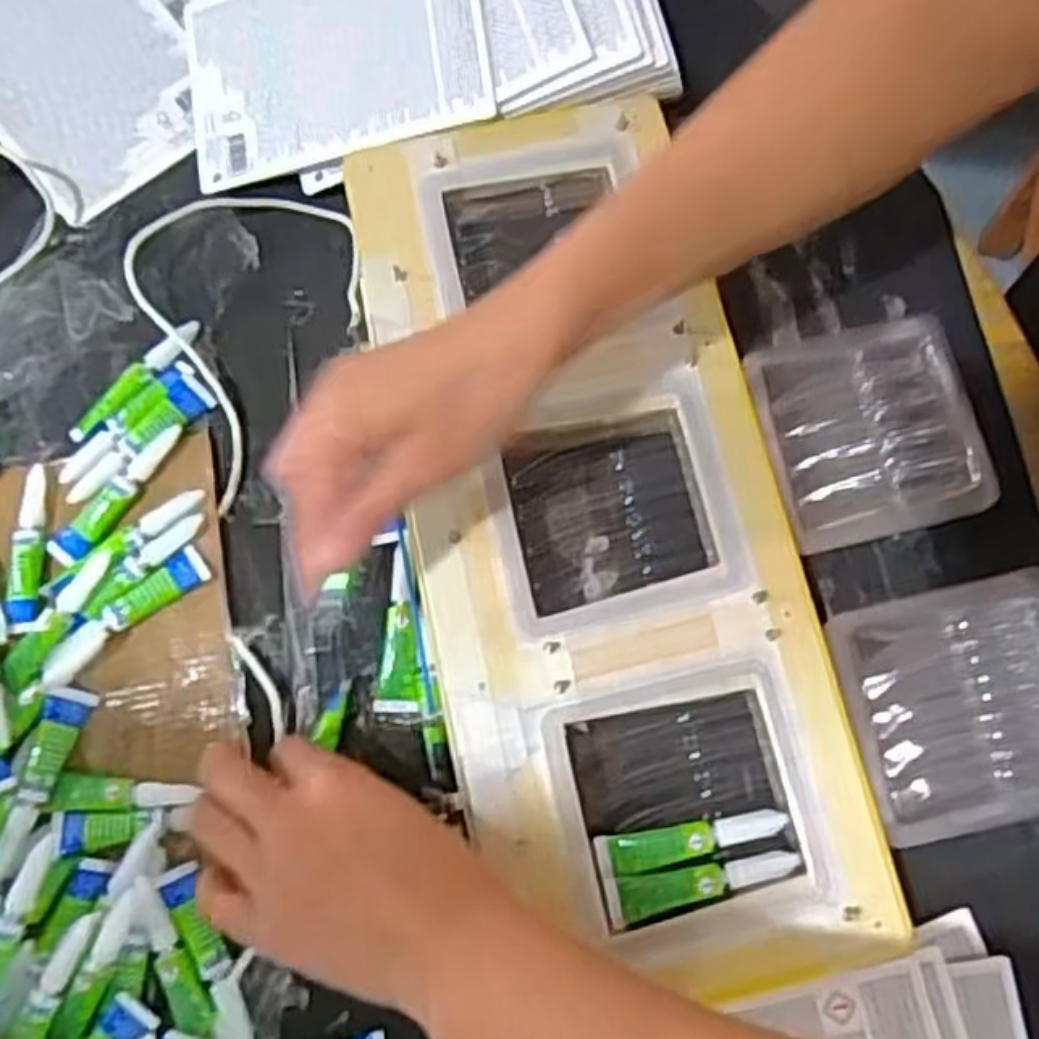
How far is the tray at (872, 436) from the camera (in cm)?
49.0
